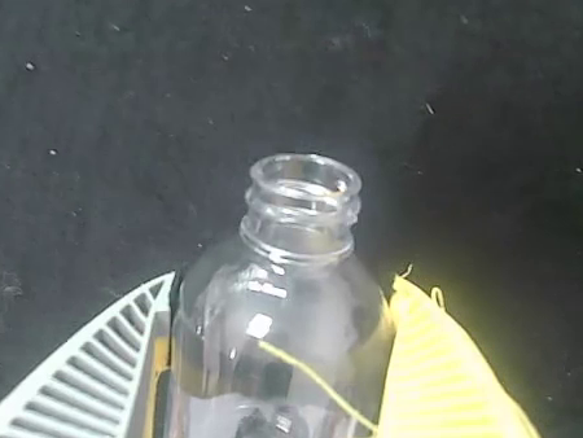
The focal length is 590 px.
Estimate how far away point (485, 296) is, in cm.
17.6
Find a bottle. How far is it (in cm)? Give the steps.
Position in the image: (253, 425)
Edges: (173, 336), (388, 353)
Size in pixels = sqrt((388 - 173)**2 + (353 - 336)**2) = 216 px
True size ~ 4.2 cm
Distance from the camera = focal length * true size / size in pixels = 590 * 4.2 / 216 = 11.5 cm
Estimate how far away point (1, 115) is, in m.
0.213
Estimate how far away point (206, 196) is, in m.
0.195
